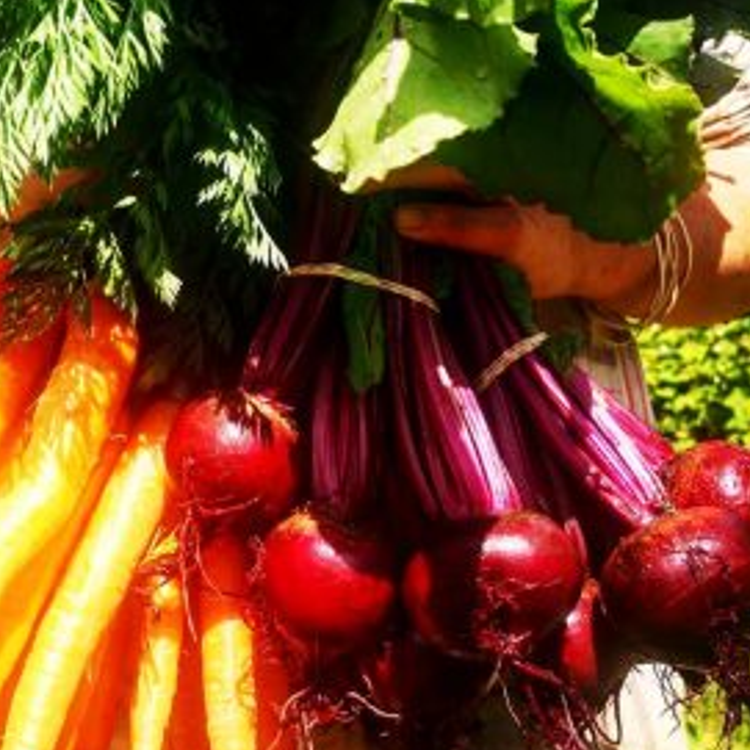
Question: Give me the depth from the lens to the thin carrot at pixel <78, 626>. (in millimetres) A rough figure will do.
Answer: approx. 867 mm

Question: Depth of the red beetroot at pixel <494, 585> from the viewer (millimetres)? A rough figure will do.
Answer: approx. 780 mm

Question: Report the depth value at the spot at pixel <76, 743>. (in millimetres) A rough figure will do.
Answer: approx. 893 mm

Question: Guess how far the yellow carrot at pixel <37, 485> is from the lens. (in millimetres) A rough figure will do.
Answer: approx. 875 mm

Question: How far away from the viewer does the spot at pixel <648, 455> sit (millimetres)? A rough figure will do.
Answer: approx. 862 mm

